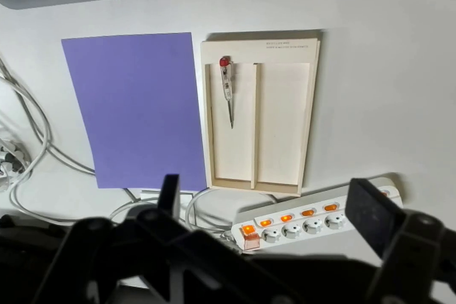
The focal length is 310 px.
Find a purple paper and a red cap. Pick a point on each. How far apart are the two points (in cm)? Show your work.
Purple paper: at (132, 70), depth ~ 58.8 cm
Red cap: at (224, 60), depth ~ 51.8 cm
Difference across the image ~ 17.1 cm
Depth difference = 58.8 - 51.8 = 7.0 cm
Total distance = sqrt(difference across the image**2 + depth difference**2) = sqrt(17.1**2 + 7.0**2) = 18.5 cm
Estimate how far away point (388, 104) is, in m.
0.524
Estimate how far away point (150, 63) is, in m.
0.575
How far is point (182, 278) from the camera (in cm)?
9.6
